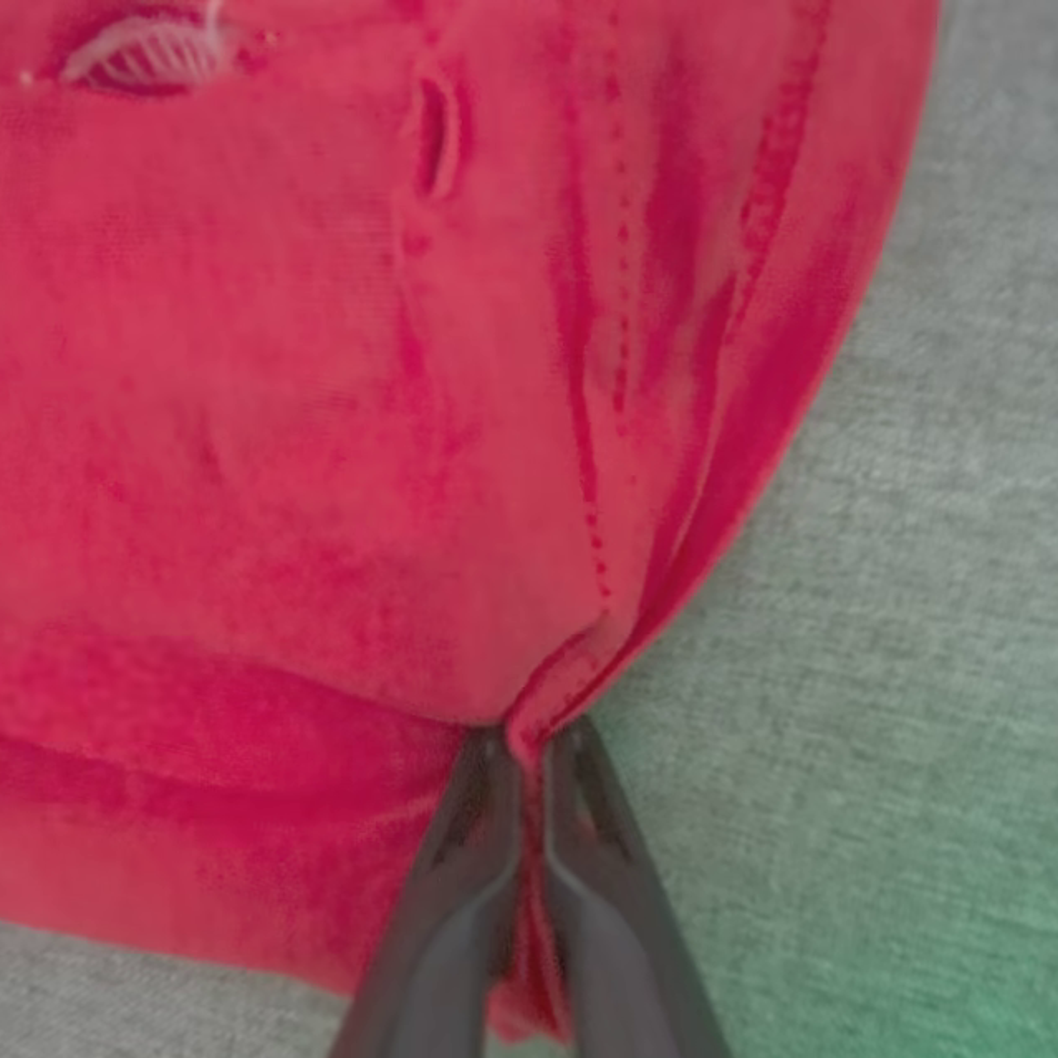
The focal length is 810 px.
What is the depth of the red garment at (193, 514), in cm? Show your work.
Actual size ≈ 10.3 cm
Opposite edges: (193, 88), (193, 956)
Apparent size = 956 - 88 = 868 px
Distance from the camera = focal length · actual size / apparent size = 810 · 10.3 / 868 = 9.6 cm
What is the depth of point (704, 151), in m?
0.081
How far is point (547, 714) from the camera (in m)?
0.088
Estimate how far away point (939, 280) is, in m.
0.084
